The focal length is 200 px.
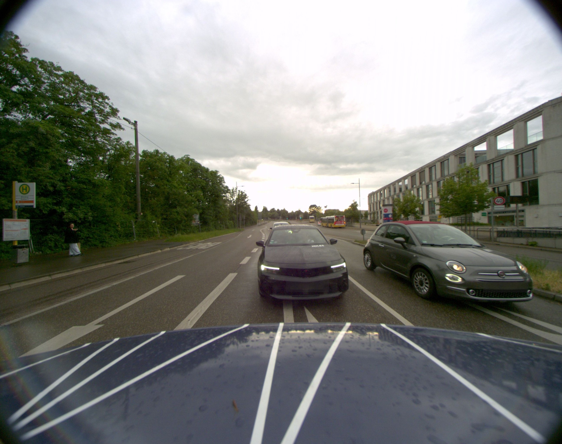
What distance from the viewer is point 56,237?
37.7 ft

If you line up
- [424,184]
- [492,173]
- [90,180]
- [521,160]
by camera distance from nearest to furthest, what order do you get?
[90,180] → [521,160] → [492,173] → [424,184]

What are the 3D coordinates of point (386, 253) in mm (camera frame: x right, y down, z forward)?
(2614, 724, 4918)

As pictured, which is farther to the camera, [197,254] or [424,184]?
[424,184]

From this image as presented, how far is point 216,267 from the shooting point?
25.2ft

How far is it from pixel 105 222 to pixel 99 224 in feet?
1.42

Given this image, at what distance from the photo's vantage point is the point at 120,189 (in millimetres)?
16463

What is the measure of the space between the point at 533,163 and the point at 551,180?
3400 mm

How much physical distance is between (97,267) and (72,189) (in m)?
6.77

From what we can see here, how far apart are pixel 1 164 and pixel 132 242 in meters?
9.72

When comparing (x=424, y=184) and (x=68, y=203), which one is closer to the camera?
(x=68, y=203)

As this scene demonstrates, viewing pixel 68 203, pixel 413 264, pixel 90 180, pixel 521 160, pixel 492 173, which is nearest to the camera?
pixel 413 264

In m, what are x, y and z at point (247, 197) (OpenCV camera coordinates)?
(-11.37, -8.74, 65.23)

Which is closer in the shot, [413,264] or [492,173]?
[413,264]

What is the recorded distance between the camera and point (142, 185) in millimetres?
21257

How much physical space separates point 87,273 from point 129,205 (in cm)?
1430

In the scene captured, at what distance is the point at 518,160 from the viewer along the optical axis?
90.8ft

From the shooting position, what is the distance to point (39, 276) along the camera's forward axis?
22.2ft

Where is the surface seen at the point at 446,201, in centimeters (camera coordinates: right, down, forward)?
(1588, -222, 1904)

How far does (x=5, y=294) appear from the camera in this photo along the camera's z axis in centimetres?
551

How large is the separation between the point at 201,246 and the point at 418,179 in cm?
5759

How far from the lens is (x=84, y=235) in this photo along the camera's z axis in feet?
42.8

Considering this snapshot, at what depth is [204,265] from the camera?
8264 millimetres
